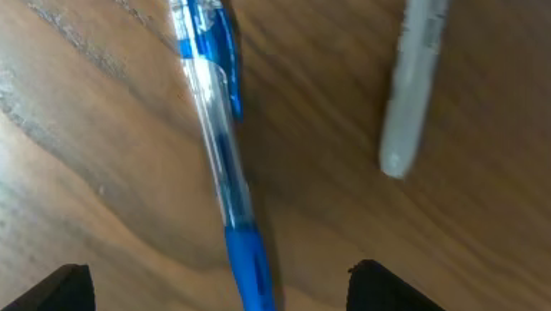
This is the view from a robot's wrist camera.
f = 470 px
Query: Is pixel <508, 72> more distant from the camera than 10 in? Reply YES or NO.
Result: NO
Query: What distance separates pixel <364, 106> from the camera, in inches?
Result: Close to 6.2 in.
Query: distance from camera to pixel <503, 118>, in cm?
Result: About 17.4 cm.
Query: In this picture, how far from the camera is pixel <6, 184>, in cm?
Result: Its depth is about 13.5 cm.
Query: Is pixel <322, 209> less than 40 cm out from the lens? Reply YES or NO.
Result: YES
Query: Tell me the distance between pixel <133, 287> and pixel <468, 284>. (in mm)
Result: Around 129 mm, point to point.
